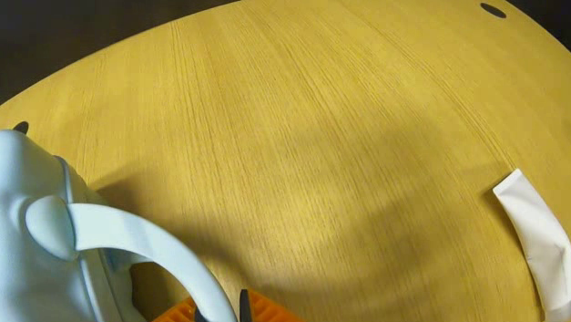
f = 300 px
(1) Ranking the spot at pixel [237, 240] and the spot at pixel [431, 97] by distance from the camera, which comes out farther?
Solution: spot at pixel [431, 97]
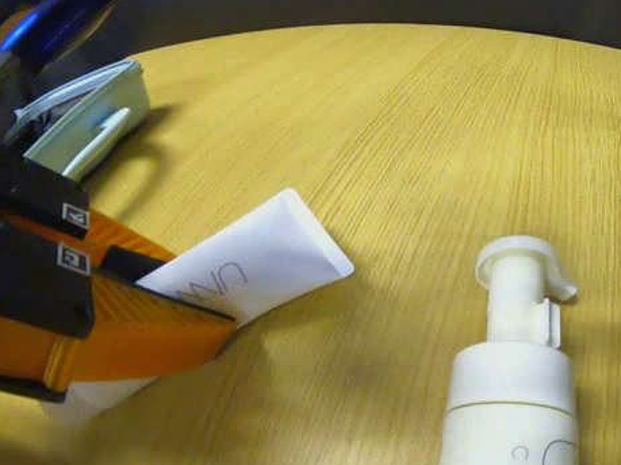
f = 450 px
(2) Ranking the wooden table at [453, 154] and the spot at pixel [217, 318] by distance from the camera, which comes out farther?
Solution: wooden table at [453, 154]
